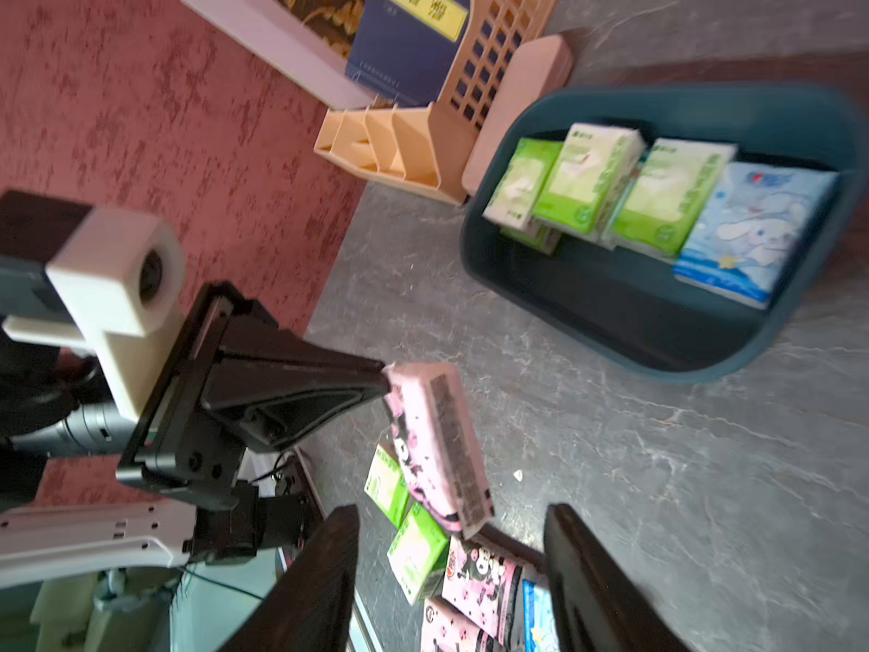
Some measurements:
(1) If the box drawn around the blue packet located at [765, 200] is expanded until it covers the pink cartoon-print packet located at [432, 431] too, which vertical edge of the box stays where it was, the right or left one? Answer in JSON.
Solution: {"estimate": "right"}
(2) If fog creeps into the image from the bottom edge, which of the pink cartoon-print packet located at [432, 431] or the blue packet located at [765, 200] is swallowed first? Answer in JSON.
Solution: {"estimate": "the pink cartoon-print packet"}
(3) Which direction, left or right as seen in the image, should the pink cartoon-print packet located at [432, 431] be nudged to get it closer to the blue packet located at [765, 200]? Answer in JSON.
Solution: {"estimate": "right"}
